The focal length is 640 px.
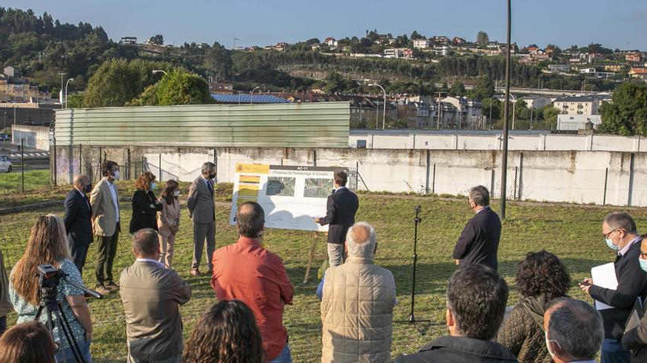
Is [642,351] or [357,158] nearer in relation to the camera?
[642,351]

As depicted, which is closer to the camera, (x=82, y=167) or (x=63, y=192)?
(x=63, y=192)

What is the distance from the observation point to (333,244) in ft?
30.9

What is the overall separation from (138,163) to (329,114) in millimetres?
8400

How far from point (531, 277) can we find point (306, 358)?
3.34 m

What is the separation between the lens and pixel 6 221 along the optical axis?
1652 cm

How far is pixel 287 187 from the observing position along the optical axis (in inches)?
475

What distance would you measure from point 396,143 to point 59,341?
36406mm

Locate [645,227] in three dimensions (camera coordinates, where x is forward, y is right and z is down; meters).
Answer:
(17.62, 8.45, 1.22)

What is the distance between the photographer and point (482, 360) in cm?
248

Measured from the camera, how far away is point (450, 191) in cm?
2207

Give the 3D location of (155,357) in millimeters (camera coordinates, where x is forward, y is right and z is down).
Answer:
(4490, -1206, 1262)

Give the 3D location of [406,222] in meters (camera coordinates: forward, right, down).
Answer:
(17.64, 2.23, 1.12)

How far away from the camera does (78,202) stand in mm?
8940

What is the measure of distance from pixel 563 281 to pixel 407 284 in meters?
6.25

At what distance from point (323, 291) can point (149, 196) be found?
19.9 ft

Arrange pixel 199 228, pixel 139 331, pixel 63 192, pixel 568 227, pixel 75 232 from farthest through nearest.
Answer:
pixel 63 192
pixel 568 227
pixel 199 228
pixel 75 232
pixel 139 331

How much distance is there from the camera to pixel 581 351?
297 cm

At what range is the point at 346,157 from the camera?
23.2 metres

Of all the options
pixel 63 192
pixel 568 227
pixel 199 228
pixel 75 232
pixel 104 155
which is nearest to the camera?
pixel 75 232

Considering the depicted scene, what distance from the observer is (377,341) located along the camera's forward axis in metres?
4.35

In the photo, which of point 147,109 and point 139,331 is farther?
point 147,109

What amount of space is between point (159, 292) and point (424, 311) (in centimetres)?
529
